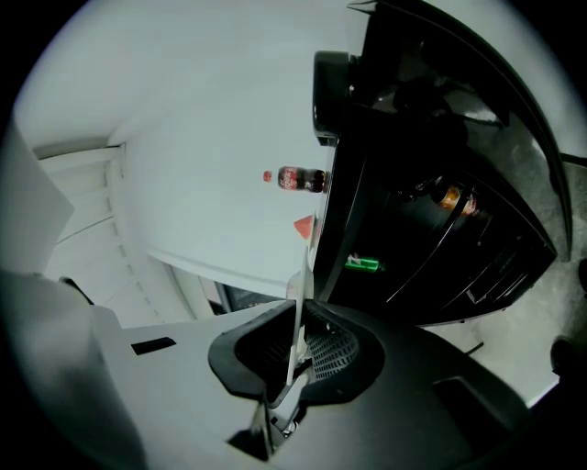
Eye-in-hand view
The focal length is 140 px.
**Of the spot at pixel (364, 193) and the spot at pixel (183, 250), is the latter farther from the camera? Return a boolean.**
true

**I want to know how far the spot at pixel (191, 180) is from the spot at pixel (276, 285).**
0.712 meters

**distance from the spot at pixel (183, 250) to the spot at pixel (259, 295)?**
0.761 meters

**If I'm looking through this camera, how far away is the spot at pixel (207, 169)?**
0.536 meters

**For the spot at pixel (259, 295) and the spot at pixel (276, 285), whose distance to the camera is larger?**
the spot at pixel (259, 295)

